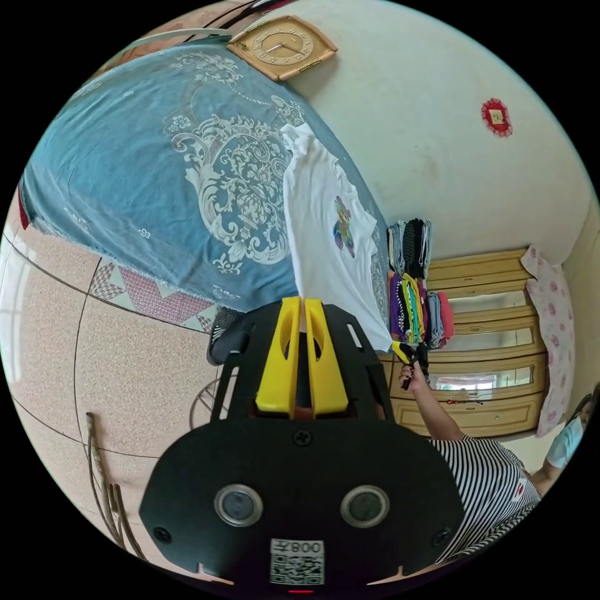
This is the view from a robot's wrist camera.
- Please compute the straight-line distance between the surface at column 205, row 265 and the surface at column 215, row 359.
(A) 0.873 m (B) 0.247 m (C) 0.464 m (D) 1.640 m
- (C) 0.464 m
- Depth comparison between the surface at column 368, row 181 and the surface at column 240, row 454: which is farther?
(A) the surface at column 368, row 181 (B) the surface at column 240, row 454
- (A) the surface at column 368, row 181
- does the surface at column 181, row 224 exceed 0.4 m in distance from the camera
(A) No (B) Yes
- (A) No
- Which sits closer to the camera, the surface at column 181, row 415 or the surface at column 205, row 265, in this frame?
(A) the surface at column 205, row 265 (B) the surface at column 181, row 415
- (A) the surface at column 205, row 265
